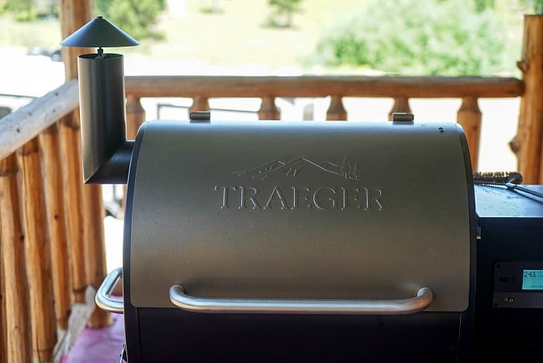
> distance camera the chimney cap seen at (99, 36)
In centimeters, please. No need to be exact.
I'd say 203 centimeters.
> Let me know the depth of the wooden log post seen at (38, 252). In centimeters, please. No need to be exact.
Close to 308 centimeters.
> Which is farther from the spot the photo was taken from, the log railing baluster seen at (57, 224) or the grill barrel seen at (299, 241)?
The log railing baluster.
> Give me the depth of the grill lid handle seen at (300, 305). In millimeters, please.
It's roughly 1828 millimeters from the lens.
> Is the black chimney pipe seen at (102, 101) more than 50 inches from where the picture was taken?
yep
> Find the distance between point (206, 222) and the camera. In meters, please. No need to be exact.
The depth is 1.87 meters.
